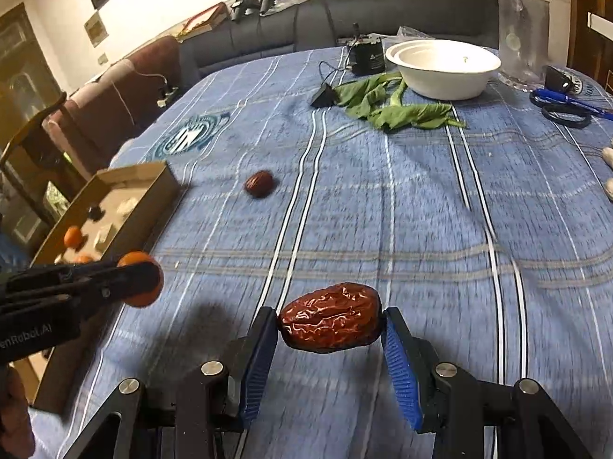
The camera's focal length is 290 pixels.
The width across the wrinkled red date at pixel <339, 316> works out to 0.026 m.
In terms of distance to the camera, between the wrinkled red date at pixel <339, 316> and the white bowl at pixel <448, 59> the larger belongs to the white bowl.
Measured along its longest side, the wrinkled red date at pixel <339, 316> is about 0.041 m.
